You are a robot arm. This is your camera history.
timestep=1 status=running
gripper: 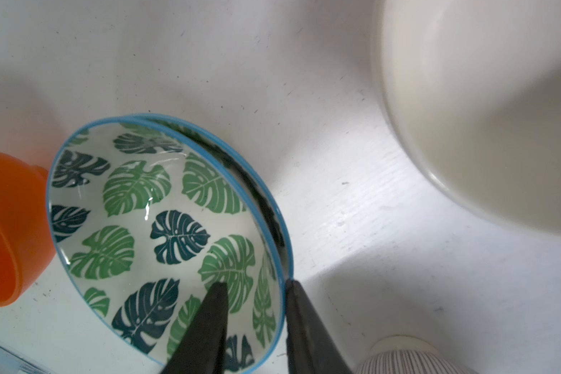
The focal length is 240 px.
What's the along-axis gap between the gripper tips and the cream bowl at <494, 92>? Something like 1.6 in.
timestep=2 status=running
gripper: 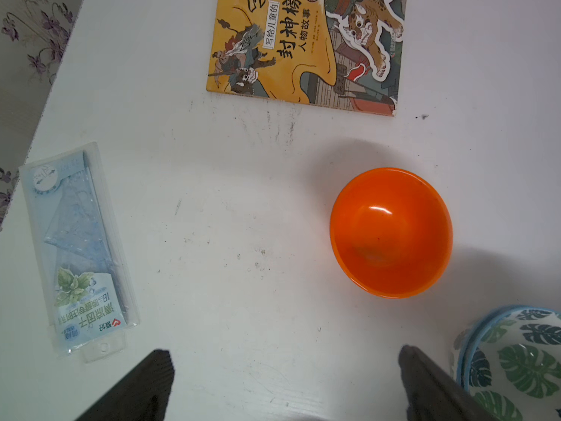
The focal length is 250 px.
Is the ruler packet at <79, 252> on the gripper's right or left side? From what I can see, left.
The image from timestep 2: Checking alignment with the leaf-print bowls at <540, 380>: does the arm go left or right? It's right for the leaf-print bowls at <540, 380>.
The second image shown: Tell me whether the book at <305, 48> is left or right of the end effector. Looks like right.
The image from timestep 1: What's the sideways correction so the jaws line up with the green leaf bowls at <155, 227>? 2.5 in to the left, approximately.
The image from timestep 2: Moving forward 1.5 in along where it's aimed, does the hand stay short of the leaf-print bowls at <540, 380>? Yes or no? Yes.
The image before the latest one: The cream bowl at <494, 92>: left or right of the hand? Looks like right.
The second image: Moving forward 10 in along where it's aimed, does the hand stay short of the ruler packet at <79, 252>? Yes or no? No.
